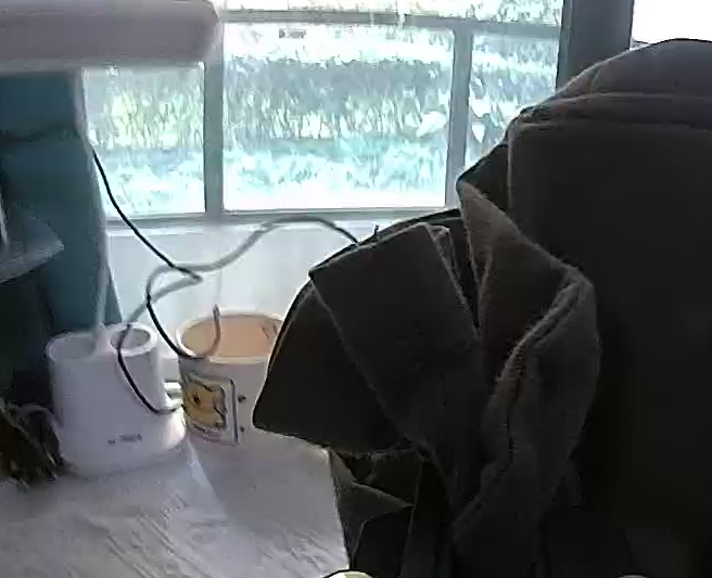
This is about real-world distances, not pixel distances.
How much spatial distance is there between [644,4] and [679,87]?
59.8cm

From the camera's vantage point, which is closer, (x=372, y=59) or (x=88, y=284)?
(x=88, y=284)

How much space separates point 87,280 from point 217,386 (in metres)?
0.131

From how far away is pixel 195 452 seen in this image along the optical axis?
481 mm

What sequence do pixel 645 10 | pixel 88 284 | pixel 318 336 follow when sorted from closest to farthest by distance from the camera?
1. pixel 318 336
2. pixel 88 284
3. pixel 645 10

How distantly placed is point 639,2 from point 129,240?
1.831 ft

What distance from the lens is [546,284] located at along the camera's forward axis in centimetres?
10.1

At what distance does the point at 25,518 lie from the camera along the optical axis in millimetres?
389

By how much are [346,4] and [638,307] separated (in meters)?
0.607

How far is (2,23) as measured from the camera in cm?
28.8

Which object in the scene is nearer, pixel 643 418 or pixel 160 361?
pixel 643 418

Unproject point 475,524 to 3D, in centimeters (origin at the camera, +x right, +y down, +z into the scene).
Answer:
(1.5, 3.2, 8.4)

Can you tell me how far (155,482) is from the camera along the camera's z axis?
0.444 m

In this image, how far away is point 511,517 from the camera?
0.084m

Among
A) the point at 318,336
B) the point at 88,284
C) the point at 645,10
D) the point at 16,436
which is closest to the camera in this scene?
the point at 318,336

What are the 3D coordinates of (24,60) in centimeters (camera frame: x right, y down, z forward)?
(-18.2, -11.8, 30.9)

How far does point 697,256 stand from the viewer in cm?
11.7

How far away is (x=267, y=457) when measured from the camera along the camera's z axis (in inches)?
18.92

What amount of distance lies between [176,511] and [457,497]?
0.372 metres

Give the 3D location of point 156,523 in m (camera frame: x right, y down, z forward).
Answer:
(-0.134, 0.149, 0.402)

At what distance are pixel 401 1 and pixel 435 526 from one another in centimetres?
64.7

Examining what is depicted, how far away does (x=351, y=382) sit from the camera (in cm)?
10.8

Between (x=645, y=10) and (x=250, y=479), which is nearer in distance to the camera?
(x=250, y=479)
